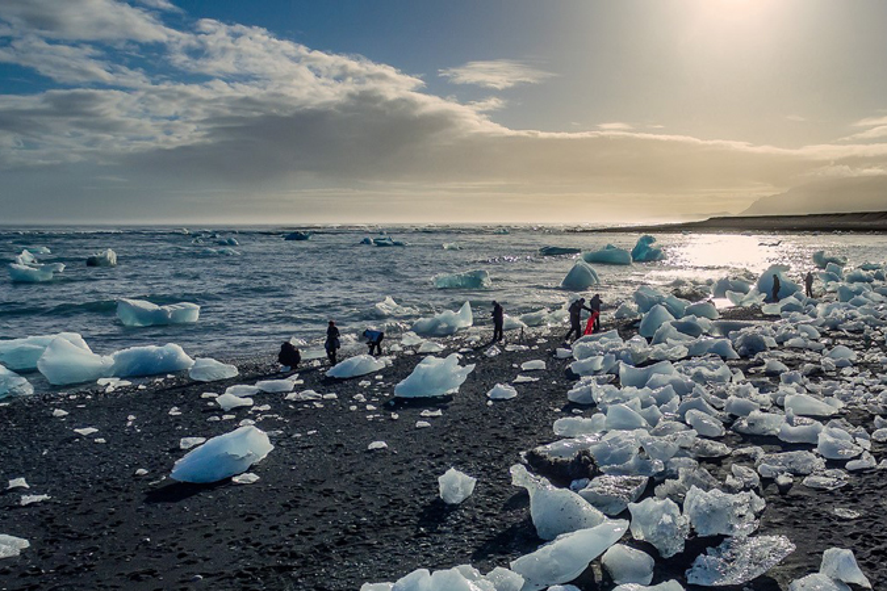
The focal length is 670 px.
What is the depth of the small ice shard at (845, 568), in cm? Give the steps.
Edge pixels: (818, 570), (871, 583)
True size ~ 37.3 cm
Size in pixels = sqrt((871 - 818)**2 + (583 - 570)**2) = 55 px
Distance = focal length * true size / size in pixels = 670 * 37.3 / 55 = 454.4 cm
